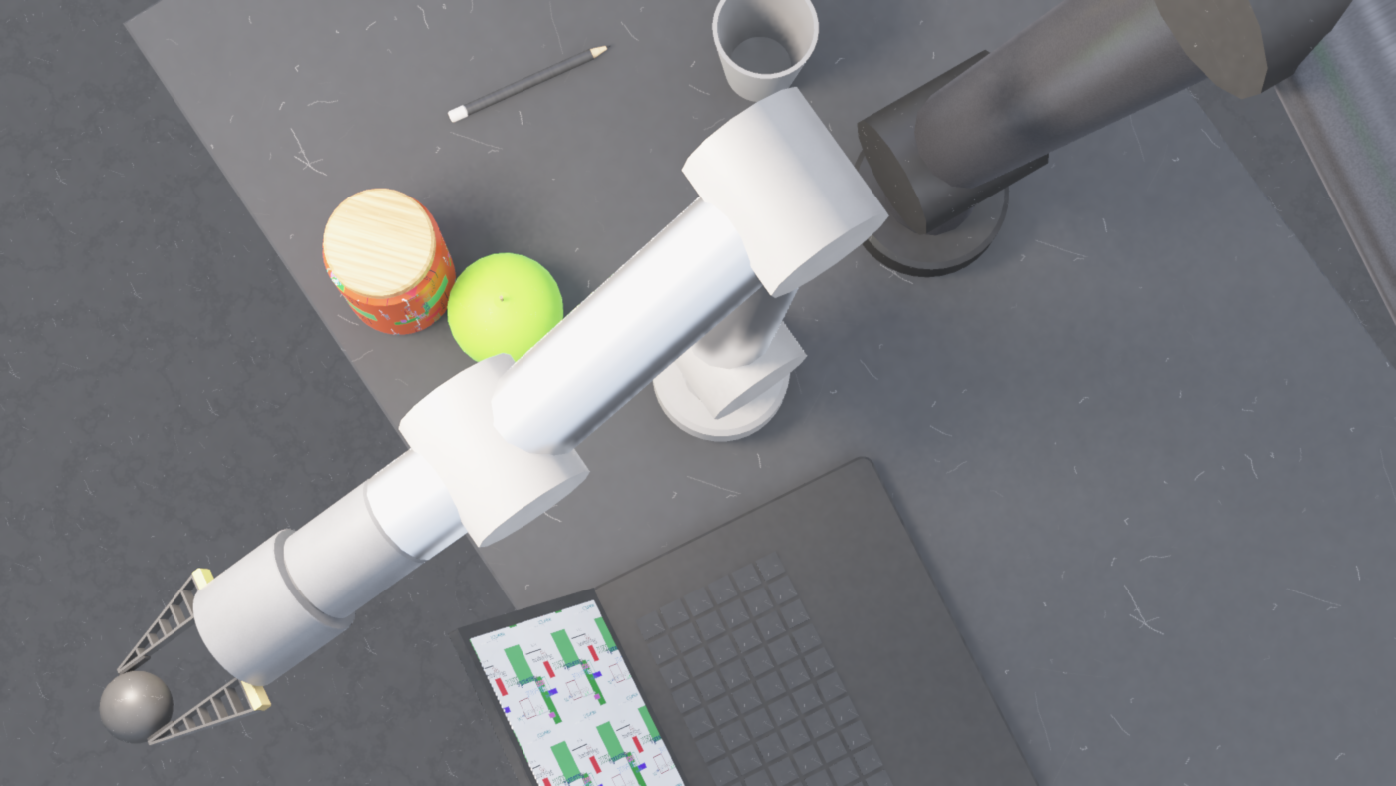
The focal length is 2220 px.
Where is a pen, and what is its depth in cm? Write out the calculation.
Pixel: (525, 83)
Edges: (449, 117), (611, 45)
Span in the image = √((611 − 449)² + (117 − 45)²) = 177 px
True span ≈ 13.1 cm
Distance from the camera = focal length × true span / span in the image = 2220 × 13.1 / 177 = 164.3 cm
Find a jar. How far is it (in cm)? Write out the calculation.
Pixel: (389, 260)
Edges: (337, 287), (441, 235)
Span in the image = √((441 − 337)² + (287 − 235)²) = 116 px
True span ≈ 7.8 cm
Distance from the camera = focal length × true span / span in the image = 2220 × 7.8 / 116 = 149.3 cm
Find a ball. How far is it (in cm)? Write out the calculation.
Pixel: (136, 706)
Edges: (108, 729), (163, 682)
Span in the image = √((163 − 108)² + (729 − 682)²) = 72 px
True span ≈ 4.1 cm
Distance from the camera = focal length × true span / span in the image = 2220 × 4.1 / 72 = 126.4 cm
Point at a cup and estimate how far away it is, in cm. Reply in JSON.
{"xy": [764, 43], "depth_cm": 164.9}
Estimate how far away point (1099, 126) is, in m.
1.149
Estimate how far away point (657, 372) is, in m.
1.193
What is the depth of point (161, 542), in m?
2.483
